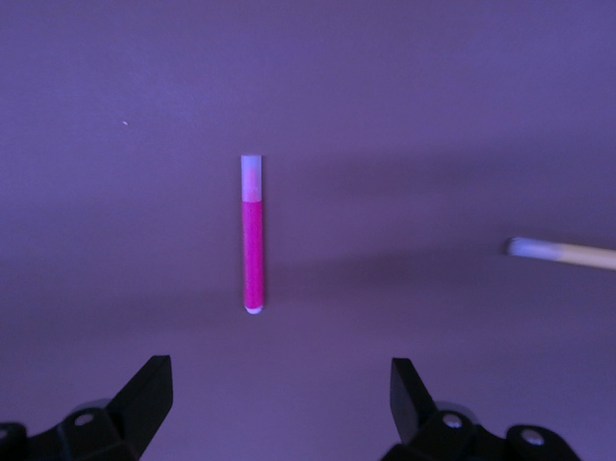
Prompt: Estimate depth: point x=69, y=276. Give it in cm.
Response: 31.9 centimeters.

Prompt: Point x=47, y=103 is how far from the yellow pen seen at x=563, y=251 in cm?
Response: 42.6 centimeters.

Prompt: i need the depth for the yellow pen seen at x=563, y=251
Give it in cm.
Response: 30.5 centimeters.

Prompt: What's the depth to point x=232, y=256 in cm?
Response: 31.4 centimeters.

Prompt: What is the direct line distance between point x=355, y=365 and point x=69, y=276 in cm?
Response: 26.4 centimeters.

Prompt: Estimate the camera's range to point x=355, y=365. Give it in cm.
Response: 34.2 centimeters.

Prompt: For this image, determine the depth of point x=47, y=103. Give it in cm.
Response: 28.1 centimeters.

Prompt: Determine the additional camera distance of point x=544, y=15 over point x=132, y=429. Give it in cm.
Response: 14.8 centimeters.

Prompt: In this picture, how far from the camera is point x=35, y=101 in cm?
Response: 28.0 centimeters.

